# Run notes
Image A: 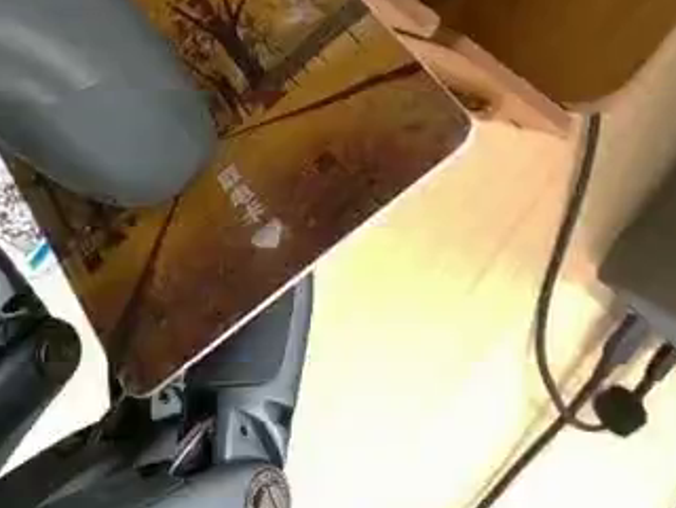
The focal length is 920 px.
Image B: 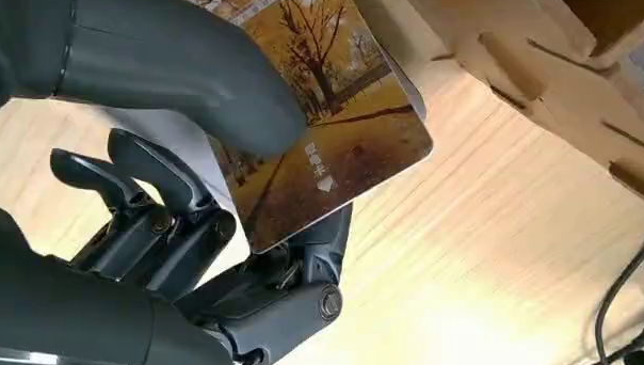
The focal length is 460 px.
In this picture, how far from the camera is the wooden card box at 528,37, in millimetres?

About 105 millimeters

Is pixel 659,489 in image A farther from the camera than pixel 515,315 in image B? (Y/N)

Y

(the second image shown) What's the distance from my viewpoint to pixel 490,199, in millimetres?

About 248 millimeters

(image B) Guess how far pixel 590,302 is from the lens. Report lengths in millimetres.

About 324 millimeters

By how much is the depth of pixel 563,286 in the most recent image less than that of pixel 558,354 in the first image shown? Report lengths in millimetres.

152 millimeters

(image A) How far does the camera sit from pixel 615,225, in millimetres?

About 437 millimeters

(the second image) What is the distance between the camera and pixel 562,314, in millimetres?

About 324 millimeters

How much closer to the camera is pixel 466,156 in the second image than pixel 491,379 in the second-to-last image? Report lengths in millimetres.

206 millimeters

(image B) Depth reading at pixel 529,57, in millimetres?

About 114 millimeters

